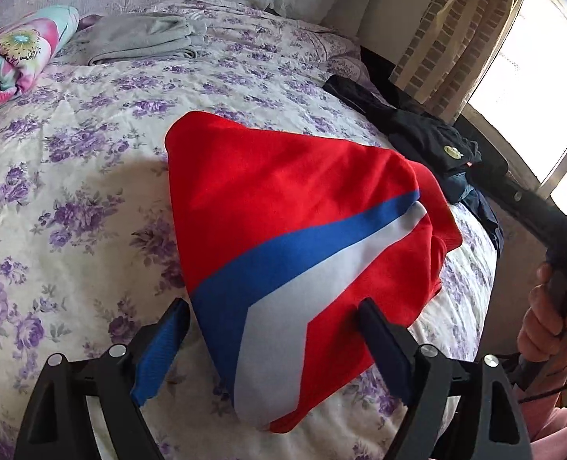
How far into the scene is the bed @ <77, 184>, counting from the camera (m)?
0.134m
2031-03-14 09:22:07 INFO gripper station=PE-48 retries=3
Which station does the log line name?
PE-48
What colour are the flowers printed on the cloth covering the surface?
Purple
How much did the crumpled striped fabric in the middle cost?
I can't tell its price from a photo.
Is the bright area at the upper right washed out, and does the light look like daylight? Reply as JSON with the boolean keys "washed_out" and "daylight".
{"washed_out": true, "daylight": true}
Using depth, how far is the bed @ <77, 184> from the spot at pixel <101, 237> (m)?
0.058m
